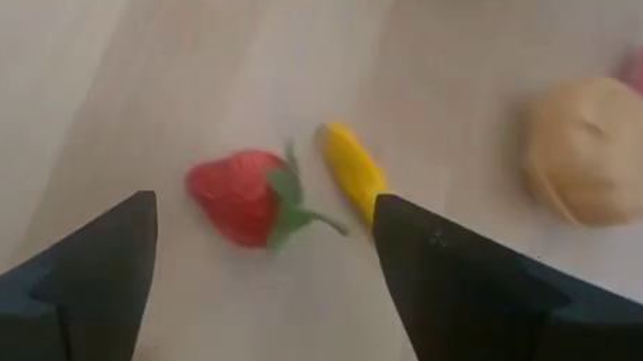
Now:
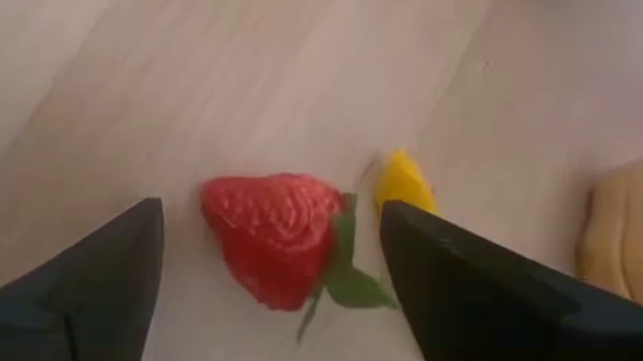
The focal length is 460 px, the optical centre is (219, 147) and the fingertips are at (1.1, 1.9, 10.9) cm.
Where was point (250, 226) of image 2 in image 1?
[222, 195]
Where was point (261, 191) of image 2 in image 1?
[226, 168]
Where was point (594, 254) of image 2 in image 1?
[533, 172]
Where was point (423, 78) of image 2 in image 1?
[348, 60]
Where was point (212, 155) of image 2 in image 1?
[195, 145]
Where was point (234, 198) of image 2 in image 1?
[208, 177]
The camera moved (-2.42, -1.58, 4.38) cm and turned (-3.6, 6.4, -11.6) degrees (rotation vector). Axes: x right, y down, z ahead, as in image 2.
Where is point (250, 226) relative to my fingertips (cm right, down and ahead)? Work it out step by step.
Same point in image 1: (222, 195)
Lens distortion: small
Without the rotation = (222, 195) rotated by (3.6, -6.4, 11.6) degrees = (164, 161)
Shift in x = 164 − 250 = -86 px
Pixels from centre = 164 − 219 = -55 px
Depth = (focal length × move right − pixels from centre × move ahead) ÷ shift = (460 × (-2.42) − (-55) × 4.38) ÷ (-86) = (-1113.2 − (-240.9)) ÷ (-86) = -872.3 ÷ (-86) = 10.1 cm
Right of the camera = (x − centre x) × depth ÷ focal length = (250 − 219) × 10.1 ÷ 460 = 0.7 cm
Down from the camera = (y − centre y) × depth ÷ focal length = (226 − 147) × 10.1 ÷ 460 = 1.7 cm
From the fingertips = (right, down, depth) − fingertips = (0.7, 1.7, 10.1) − (1.1, 1.9, 10.9) = (-0.4, -0.2, -0.8) cm
Would closing now pinch that exact spot? yes
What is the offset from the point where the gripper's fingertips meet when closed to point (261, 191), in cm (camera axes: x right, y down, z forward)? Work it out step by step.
Same point in image 1: (226, 168)
Lens distortion: small
Without the rotation = (226, 168) rotated by (3.6, -6.4, 11.6) degrees = (173, 135)
Shift in x = 173 − 261 = -88 px
Pixels from centre = 173 − 219 = -46 px
Depth = (focal length × move right − pixels from centre × move ahead) ÷ shift = (460 × (-2.42) − (-46) × 4.38) ÷ (-88) = (-1113.2 − (-201.48)) ÷ (-88) = -911.72 ÷ (-88) = 10.4 cm
Right of the camera = (x − centre x) × depth ÷ focal length = (261 − 219) × 10.4 ÷ 460 = 0.9 cm
Down from the camera = (y − centre y) × depth ÷ focal length = (191 − 147) × 10.4 ÷ 460 = 1.0 cm
From the fingertips = (right, down, depth) − fingertips = (0.9, 1.0, 10.4) − (1.1, 1.9, 10.9) = (-0.2, -0.9, -0.5) cm
Would closing now pinch that exact spot? maybe
